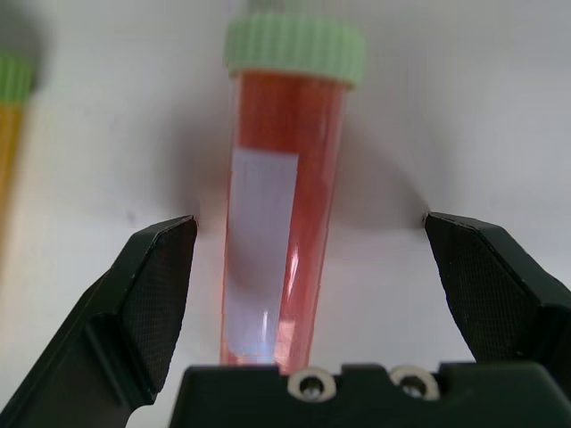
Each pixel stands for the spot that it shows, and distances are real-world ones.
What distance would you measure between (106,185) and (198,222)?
0.100 ft

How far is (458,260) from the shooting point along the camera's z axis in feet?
0.277

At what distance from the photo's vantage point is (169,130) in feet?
0.335

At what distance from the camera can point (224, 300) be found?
0.318 feet

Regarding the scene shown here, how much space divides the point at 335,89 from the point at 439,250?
4.9 cm

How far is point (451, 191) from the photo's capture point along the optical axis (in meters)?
0.104

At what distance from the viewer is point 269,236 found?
88 millimetres

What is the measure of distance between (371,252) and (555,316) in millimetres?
52

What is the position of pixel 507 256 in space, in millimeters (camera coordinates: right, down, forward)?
(44, 9, 70)

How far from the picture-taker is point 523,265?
6.7 centimetres

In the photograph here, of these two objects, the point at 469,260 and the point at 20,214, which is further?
the point at 20,214

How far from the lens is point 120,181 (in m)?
0.107

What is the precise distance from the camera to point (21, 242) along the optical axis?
0.379 ft

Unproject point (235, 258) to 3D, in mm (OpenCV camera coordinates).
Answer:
(-12, 12, 91)

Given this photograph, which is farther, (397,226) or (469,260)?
(397,226)

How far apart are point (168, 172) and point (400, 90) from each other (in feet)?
0.231

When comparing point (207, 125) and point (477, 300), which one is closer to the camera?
point (477, 300)

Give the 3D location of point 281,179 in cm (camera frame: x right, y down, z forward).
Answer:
(-0.1, -0.8, 8.3)

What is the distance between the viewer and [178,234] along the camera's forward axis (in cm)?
8.7

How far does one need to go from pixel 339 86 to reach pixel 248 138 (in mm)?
24

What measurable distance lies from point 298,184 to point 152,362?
50 mm
